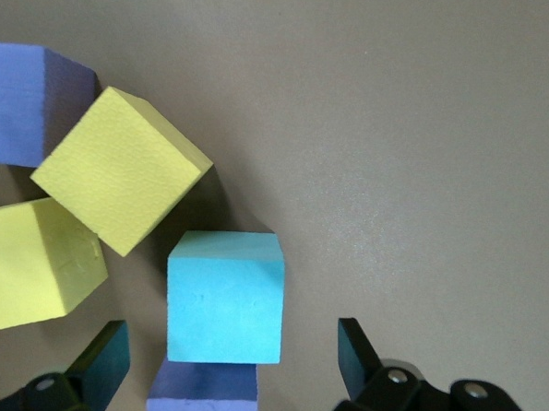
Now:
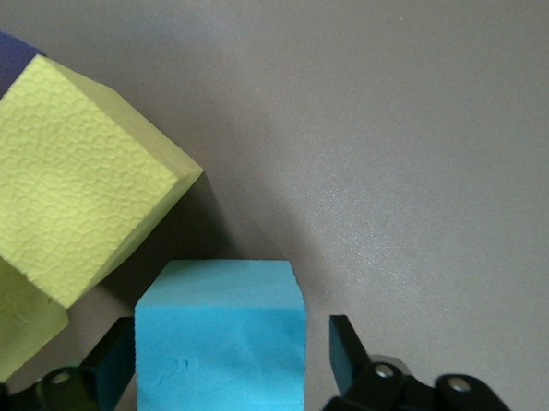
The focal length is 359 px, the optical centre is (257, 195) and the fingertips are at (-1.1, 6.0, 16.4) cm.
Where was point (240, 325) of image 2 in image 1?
[240, 272]
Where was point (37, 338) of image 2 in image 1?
[90, 284]
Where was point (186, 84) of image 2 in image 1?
[202, 98]
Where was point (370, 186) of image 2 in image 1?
[338, 179]
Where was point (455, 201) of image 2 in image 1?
[403, 192]
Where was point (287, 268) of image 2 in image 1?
[274, 238]
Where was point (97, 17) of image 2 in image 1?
[135, 45]
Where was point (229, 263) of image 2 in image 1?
[231, 233]
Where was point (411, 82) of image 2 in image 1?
[372, 101]
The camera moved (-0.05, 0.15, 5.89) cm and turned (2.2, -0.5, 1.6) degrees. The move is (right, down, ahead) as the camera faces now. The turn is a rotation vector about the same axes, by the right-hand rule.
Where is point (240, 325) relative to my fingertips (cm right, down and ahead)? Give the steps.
Match in image 1: (240, 272)
Lens distortion: small
Corrected for the turn = (240, 272) rotated by (-2.2, 0.5, -1.6) degrees = (245, 287)
Disparity in y = 287 - 325 = -38 px
Pixels from centre = 287 - 195 = 92 px
Depth = (focal length * move down - pixels from centre * move ahead) / disparity = (359 * 0.15 - 92 * 5.89) / (-38) = (53.85 - 541.88) / (-38) = -488.03 / (-38) = 12.8 cm
Right of the camera = (x - centre x) * depth / focal length = (240 - 257) * 12.8 / 359 = -0.6 cm
Down from the camera = (y - centre y) * depth / focal length = (325 - 195) * 12.8 / 359 = 4.6 cm
Offset = (right, down, depth) - fingertips = (-0.6, 4.6, 12.8) - (-1.1, 6.0, 16.4) = (0.5, -1.4, -3.6) cm
Would the fingertips close on that exact spot? maybe
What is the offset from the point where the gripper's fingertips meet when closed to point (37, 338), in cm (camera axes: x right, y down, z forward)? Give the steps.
Match in image 1: (90, 284)
Lens distortion: small
Corrected for the turn = (90, 284) rotated by (-2.2, 0.5, -1.6) degrees = (95, 303)
Disparity in x = 95 - 37 = 58 px
Pixels from centre = 95 - 257 = -162 px
Depth = (focal length * move right - pixels from centre * move ahead) / disparity = (359 * (-0.05) - (-162) * 5.89) / 58 = (-17.95 - (-954.18)) / 58 = 936.23 / 58 = 16.1 cm
Right of the camera ≈ -10.0 cm
Down from the camera ≈ 6.5 cm
Offset = (right, down, depth) - fingertips = (-10.0, 6.5, 16.1) - (-1.1, 6.0, 16.4) = (-8.9, 0.5, -0.3) cm
Would the fingertips close on that exact spot? no
